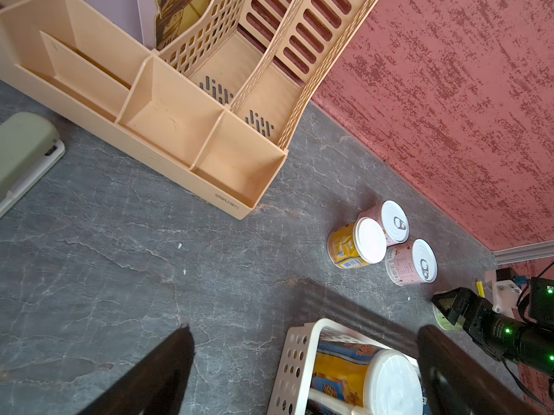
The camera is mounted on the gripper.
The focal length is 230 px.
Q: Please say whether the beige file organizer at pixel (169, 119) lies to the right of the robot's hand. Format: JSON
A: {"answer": false}
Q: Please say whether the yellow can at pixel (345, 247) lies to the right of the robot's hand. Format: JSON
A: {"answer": true}
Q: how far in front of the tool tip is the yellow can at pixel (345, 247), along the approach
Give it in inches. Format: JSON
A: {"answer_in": 9.2}
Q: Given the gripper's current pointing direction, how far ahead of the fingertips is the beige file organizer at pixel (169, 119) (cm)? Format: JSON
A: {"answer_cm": 23.7}
